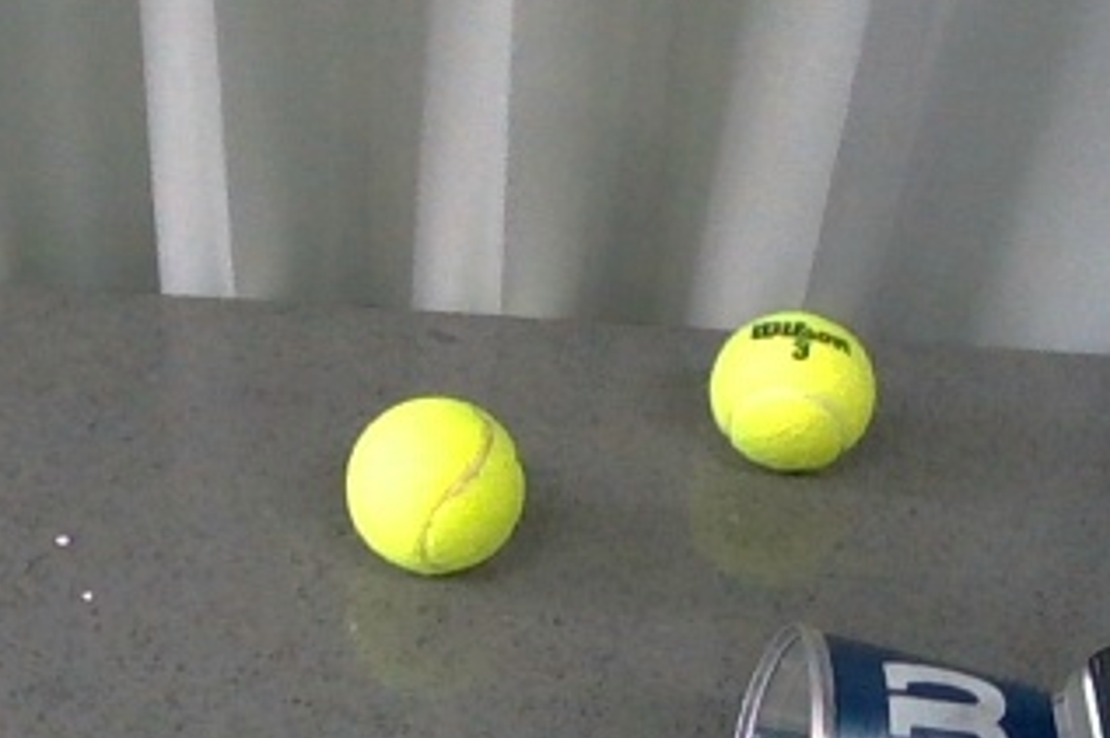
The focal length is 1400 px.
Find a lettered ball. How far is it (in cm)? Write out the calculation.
Pixel: (789, 382)
Edge pixels: (712, 391), (877, 391)
Span in pixels = 877 - 712 = 165 px
Real span: about 6.8 cm
Distance = focal length * real span / span in pixels = 1400 * 6.8 / 165 = 57.7 cm
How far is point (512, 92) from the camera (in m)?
0.646
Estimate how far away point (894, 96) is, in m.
0.654
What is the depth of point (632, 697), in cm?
48.4
